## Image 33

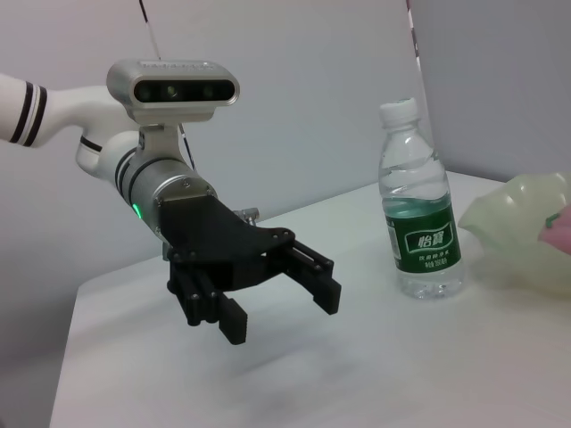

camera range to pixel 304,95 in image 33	33.7 inches
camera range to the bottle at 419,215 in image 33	18.1 inches
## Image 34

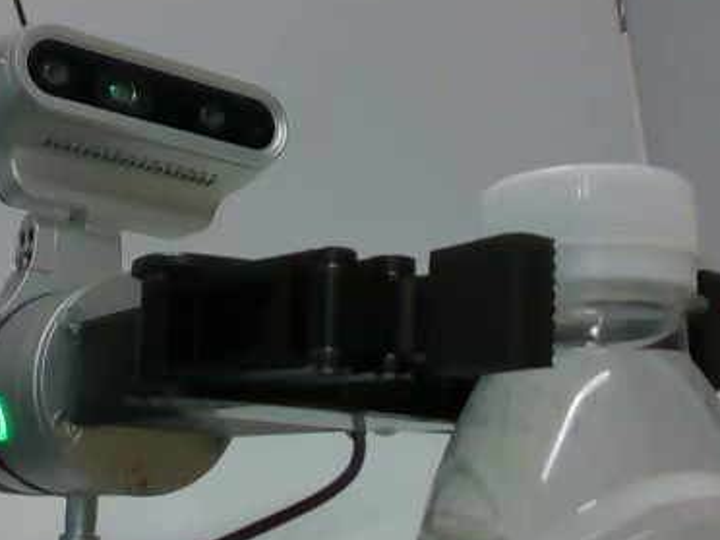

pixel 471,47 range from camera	32.4 inches
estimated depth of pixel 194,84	12.4 inches
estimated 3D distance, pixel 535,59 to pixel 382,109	4.5 inches
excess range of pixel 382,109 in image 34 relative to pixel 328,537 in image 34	8.3 inches
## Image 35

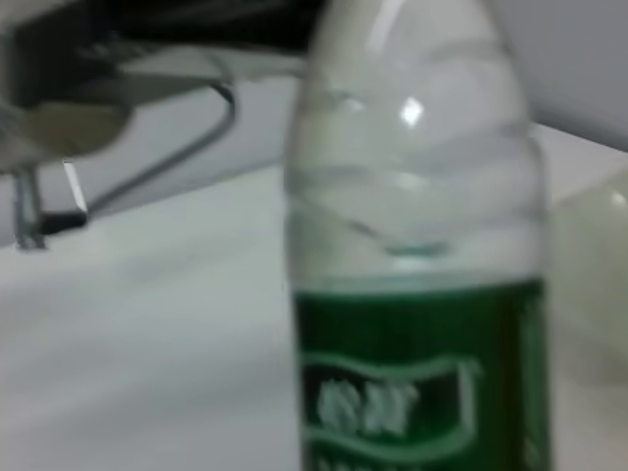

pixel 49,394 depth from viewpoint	20.4 inches
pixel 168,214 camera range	30.1 inches
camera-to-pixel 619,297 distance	18.4 inches
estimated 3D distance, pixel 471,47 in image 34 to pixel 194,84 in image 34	20.9 inches
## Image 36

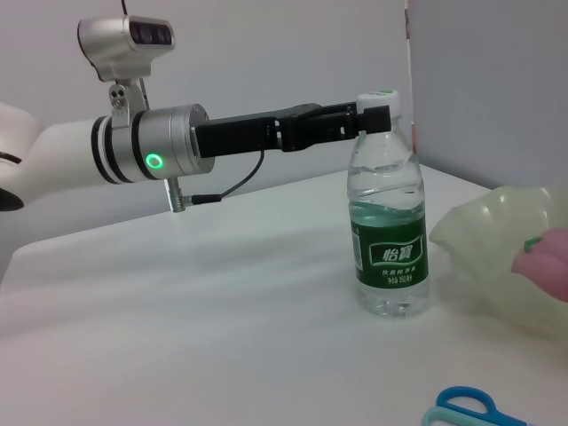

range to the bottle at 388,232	16.0 inches
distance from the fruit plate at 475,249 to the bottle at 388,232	4.3 inches
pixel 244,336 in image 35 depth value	21.3 inches
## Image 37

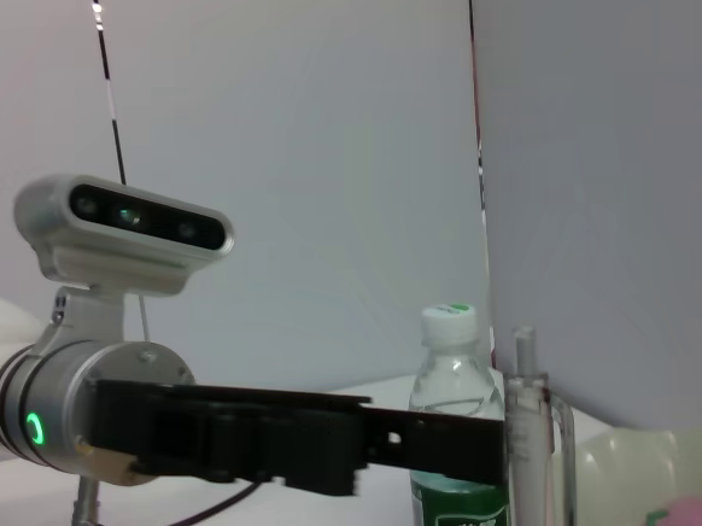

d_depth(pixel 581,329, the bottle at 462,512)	12.2 inches
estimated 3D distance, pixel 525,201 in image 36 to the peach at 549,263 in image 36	4.4 inches
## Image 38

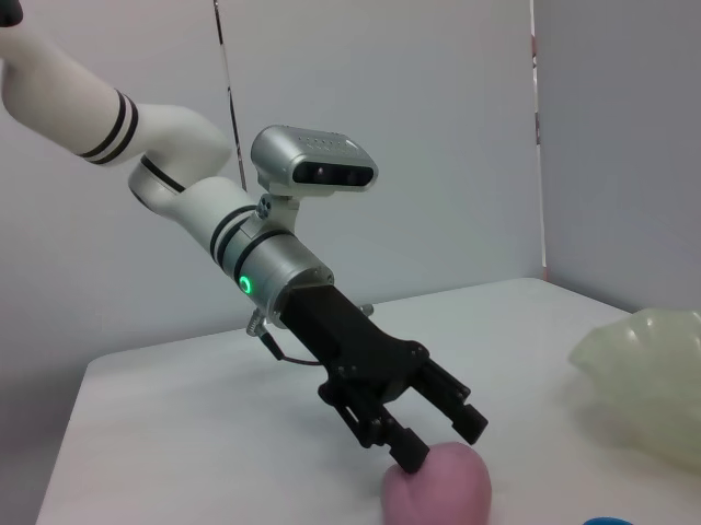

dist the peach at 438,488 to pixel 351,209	20.7 inches
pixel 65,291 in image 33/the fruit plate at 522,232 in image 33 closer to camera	the fruit plate at 522,232 in image 33
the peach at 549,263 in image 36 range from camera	16.0 inches
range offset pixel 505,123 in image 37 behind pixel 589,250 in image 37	4.1 inches
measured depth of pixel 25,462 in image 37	28.1 inches
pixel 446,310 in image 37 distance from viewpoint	16.1 inches
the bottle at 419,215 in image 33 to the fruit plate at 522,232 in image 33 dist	5.4 inches
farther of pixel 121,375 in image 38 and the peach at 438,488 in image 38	pixel 121,375 in image 38
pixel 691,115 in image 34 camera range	31.4 inches
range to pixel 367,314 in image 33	19.4 inches
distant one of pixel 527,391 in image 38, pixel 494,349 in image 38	pixel 494,349 in image 38
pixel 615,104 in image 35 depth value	27.9 inches
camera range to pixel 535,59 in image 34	32.9 inches
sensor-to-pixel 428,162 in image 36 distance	33.4 inches
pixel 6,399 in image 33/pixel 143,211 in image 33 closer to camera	pixel 143,211 in image 33
